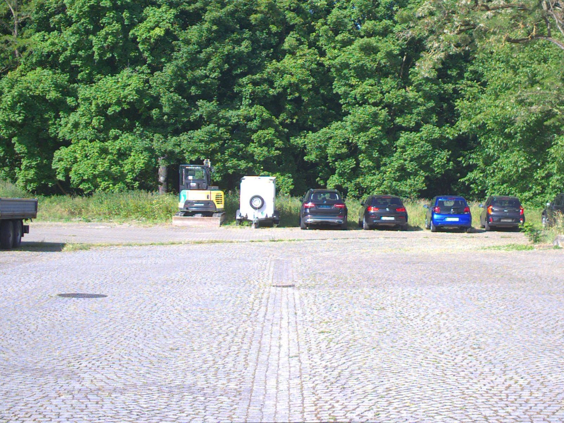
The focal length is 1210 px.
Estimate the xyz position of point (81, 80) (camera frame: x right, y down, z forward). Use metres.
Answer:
(-10.81, -7.03, 65.42)

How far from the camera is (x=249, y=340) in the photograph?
13.0m

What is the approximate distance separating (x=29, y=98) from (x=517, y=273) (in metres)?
41.3

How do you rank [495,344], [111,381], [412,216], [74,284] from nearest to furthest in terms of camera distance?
[111,381]
[495,344]
[74,284]
[412,216]

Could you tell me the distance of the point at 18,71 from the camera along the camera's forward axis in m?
66.1

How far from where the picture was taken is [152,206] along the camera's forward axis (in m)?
53.9

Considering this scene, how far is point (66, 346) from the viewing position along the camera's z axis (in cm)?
1200

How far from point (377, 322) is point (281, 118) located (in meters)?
47.1

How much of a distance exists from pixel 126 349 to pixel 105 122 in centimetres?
4936

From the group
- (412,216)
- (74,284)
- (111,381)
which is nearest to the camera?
(111,381)

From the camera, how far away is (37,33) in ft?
205

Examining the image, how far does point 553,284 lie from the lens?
20.2m

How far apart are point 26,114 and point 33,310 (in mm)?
45715

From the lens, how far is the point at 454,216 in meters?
48.1

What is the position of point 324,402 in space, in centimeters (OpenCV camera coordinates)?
(32, 142, 904)

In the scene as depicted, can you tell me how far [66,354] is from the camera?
11.3m

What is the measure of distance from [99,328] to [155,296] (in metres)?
4.33

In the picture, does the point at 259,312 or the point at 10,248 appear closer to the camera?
the point at 259,312

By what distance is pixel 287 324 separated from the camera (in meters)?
14.9

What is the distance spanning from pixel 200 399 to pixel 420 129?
59.1 metres

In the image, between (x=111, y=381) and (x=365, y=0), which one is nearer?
(x=111, y=381)

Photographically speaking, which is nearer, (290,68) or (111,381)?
(111,381)

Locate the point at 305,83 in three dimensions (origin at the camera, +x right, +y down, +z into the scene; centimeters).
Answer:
(117, -639, 6076)
